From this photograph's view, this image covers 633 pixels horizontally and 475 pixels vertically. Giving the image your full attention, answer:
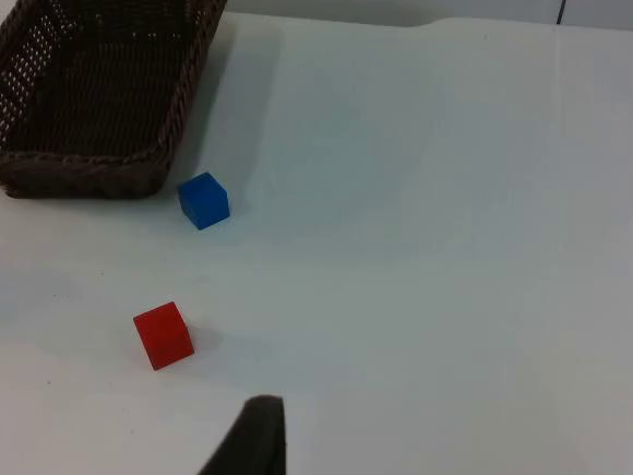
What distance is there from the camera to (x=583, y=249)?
51.2 cm

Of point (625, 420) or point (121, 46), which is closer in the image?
point (625, 420)

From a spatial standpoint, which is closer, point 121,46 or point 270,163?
point 270,163

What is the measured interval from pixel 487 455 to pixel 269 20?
1.738ft

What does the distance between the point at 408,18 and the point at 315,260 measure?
1.235ft

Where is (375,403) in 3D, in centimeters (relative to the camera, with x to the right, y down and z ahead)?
(3.8, 10.8, 42.7)

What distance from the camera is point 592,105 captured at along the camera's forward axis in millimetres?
631

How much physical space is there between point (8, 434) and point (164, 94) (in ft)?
1.155

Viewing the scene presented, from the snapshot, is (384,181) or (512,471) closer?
(512,471)

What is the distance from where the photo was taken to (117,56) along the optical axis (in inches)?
27.36

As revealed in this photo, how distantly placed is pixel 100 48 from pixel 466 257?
44.5 centimetres

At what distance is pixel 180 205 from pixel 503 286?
265 mm

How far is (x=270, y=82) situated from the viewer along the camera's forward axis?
2.190 feet

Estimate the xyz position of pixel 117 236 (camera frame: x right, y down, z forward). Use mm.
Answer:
(-159, -1, 532)

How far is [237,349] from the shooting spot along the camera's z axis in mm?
457

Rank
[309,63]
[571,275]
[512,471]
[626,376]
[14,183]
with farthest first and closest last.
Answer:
[309,63] > [14,183] > [571,275] > [626,376] > [512,471]

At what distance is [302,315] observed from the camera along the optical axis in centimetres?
47.6

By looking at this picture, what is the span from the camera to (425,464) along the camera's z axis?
39.9 cm

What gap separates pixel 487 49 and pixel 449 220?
0.250m

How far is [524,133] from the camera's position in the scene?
605 mm

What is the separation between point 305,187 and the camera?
0.566 m

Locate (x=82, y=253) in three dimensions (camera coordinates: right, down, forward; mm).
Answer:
(-183, 13, 521)

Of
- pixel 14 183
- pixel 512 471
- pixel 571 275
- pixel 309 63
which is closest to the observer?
pixel 512 471
